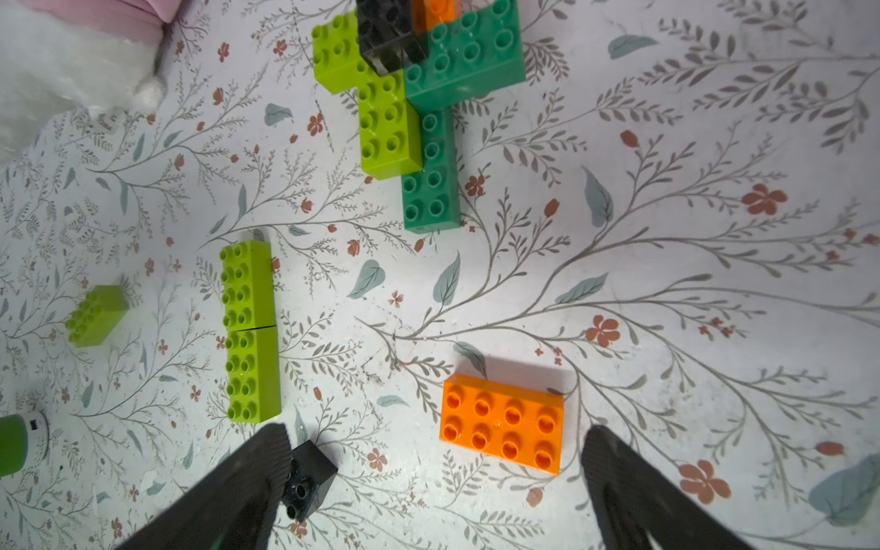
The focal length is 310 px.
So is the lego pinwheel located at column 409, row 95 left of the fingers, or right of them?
Left
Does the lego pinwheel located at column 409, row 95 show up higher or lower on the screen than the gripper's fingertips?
Higher
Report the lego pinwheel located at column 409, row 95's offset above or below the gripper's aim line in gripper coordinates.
Up 0.092 m
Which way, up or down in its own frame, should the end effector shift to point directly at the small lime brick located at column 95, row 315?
Down
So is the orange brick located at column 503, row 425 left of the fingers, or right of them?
Right
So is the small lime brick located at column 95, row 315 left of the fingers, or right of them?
Left
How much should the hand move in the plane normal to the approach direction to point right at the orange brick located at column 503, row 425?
Right 0.034 m; down 0.055 m
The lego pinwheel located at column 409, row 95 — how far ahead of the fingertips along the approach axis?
About 0.132 m
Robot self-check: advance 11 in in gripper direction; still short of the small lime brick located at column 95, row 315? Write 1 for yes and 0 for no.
0
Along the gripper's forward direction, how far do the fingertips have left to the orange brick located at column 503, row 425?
About 0.050 m
